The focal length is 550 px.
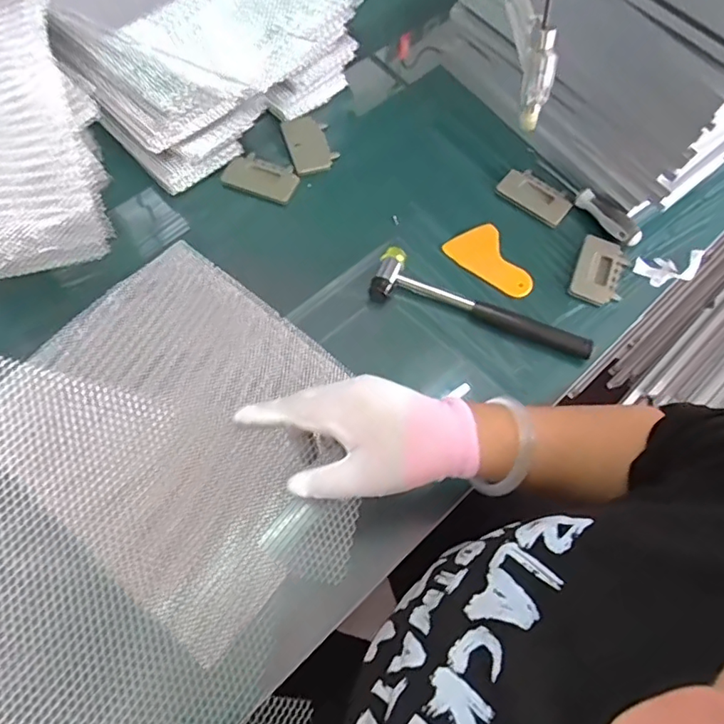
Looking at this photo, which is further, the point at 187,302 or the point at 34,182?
the point at 187,302

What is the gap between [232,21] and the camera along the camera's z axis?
0.611m

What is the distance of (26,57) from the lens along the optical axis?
0.451 m

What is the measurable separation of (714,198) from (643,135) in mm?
251

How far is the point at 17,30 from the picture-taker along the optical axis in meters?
0.458

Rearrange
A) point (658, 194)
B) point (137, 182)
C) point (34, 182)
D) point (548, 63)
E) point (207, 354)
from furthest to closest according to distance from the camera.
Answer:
1. point (137, 182)
2. point (658, 194)
3. point (207, 354)
4. point (34, 182)
5. point (548, 63)

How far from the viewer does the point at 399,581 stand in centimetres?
70.9

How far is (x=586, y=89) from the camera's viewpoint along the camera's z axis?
1.955 feet

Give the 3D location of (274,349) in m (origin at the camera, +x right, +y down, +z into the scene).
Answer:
(-0.087, -0.012, 0.545)

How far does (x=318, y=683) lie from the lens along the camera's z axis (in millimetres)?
661

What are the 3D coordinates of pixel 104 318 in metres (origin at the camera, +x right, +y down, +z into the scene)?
(-0.264, -0.044, 0.562)

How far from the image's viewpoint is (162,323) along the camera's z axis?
0.564 metres

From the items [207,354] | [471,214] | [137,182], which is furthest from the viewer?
[471,214]

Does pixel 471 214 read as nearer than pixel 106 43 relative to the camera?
No

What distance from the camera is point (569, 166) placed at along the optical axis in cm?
67.7

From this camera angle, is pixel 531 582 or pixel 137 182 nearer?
pixel 531 582

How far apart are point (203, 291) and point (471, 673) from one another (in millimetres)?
436

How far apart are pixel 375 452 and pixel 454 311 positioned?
270 millimetres

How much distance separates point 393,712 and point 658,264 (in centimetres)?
56.2

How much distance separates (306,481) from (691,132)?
1.599ft

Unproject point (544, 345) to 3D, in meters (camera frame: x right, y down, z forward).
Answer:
(0.196, -0.018, 0.589)

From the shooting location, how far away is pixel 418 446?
386mm

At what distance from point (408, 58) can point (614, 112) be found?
4.212 feet
